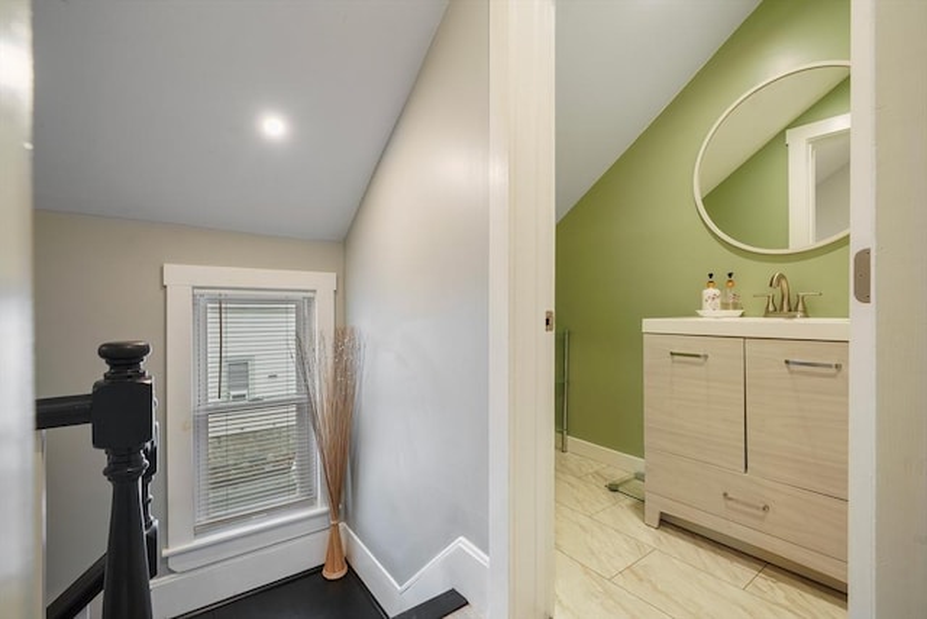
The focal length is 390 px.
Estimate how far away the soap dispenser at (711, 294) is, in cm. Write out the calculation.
Edge pixels: (711, 272), (711, 312)
Physical span ~ 18.6 cm
Apparent span = 312 - 272 = 40 px
Distance = focal length * physical span / apparent span = 390 * 18.6 / 40 = 181.4 cm
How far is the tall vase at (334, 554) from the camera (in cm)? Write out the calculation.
Edge pixels: (339, 522), (330, 580)
Physical span ~ 32.5 cm
Apparent span = sqrt((339 - 330)**2 + (580 - 522)**2) = 59 px
Distance = focal length * physical span / apparent span = 390 * 32.5 / 59 = 214.8 cm
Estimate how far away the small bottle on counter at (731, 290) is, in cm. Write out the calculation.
Edge pixels: (732, 271), (732, 310)
Physical span ~ 18.4 cm
Apparent span = 310 - 271 = 39 px
Distance = focal length * physical span / apparent span = 390 * 18.4 / 39 = 184.0 cm
